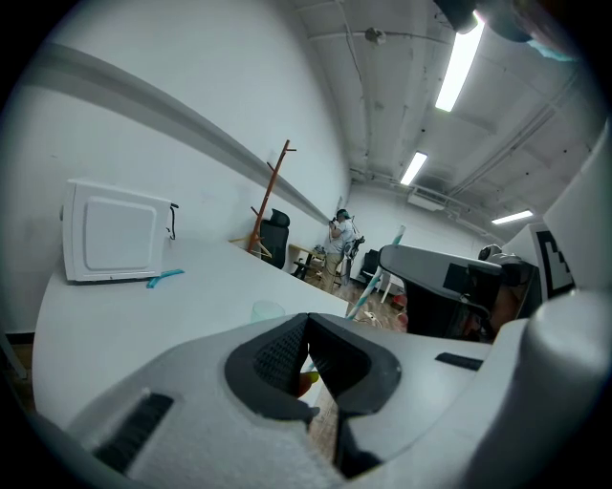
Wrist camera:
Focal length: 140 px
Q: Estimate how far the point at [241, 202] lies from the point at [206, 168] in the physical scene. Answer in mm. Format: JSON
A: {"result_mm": 463}
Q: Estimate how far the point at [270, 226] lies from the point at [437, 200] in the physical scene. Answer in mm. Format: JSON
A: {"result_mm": 4386}
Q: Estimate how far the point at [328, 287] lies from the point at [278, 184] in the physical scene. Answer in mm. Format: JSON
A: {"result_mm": 1770}
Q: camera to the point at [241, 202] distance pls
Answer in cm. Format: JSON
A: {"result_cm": 126.5}
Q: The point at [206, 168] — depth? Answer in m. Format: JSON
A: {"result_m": 0.839}
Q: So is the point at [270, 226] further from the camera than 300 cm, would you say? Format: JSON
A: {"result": false}
